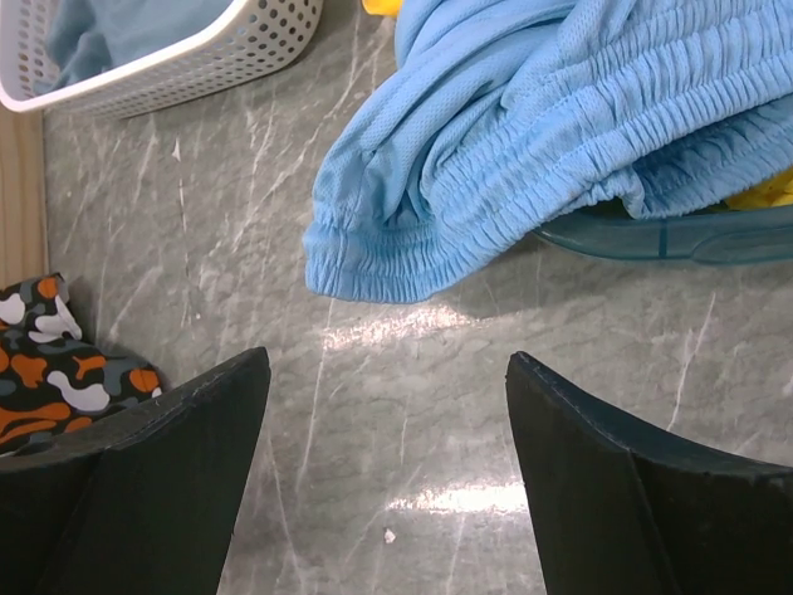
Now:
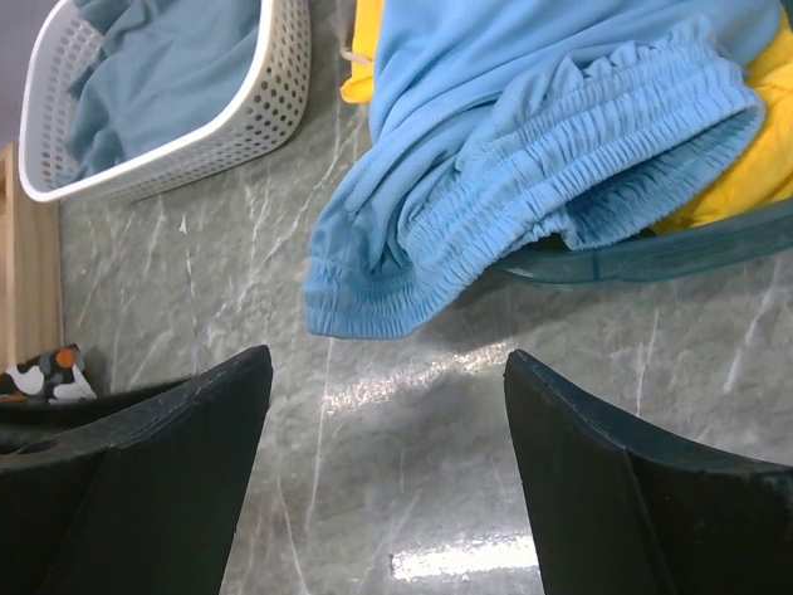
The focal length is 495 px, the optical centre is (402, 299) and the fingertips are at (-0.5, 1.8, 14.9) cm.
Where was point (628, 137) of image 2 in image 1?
[729, 79]
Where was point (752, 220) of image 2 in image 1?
out of view
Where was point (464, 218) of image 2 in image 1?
[506, 168]
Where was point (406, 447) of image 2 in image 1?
[409, 417]
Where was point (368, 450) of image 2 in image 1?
[368, 416]
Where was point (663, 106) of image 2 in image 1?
[783, 39]
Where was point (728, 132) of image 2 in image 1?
out of view
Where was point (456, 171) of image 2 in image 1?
[501, 109]
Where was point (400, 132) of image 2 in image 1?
[434, 53]
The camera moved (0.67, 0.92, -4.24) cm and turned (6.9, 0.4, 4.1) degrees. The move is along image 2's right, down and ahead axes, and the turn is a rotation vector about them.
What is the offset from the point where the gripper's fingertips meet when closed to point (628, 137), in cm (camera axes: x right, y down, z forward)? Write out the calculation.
In image 1: (729, 79)
Lens distortion: small
With the camera's turn undone = (729, 79) rotated by (-6.9, -0.4, -4.1) degrees = (695, 127)
Disparity in x = 695 - 628 = 67 px
Pixels from centre = 695 - 402 = 293 px
Depth = (focal length * move right - pixels from centre * move ahead) / disparity = (495 * 0.67 - 293 * (-4.24)) / 67 = (331.65 - (-1242.32)) / 67 = 1573.97 / 67 = 23.5 cm
Right of the camera = (x - centre x) * depth / focal length = (628 - 402) * 23.5 / 495 = 10.7 cm
Down from the camera = (y - centre y) * depth / focal length = (137 - 299) * 23.5 / 495 = -7.7 cm
Offset = (right, down, depth) - fingertips = (10.7, -7.7, 23.5) - (-0.5, 1.8, 14.9) = (11.2, -9.5, 8.6) cm
If I closed now, would that point be between the fingertips? no
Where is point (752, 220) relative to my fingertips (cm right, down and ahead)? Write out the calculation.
In image 1: out of view, so can't triangulate
Depth: about 21.3 cm
Right of the camera: about 15.3 cm
Down from the camera: about -3.4 cm
Offset = (right, down, depth) - fingertips = (15.3, -3.4, 21.3) - (-0.5, 1.8, 14.9) = (15.8, -5.2, 6.4) cm
If I closed now, would that point be between the fingertips? no
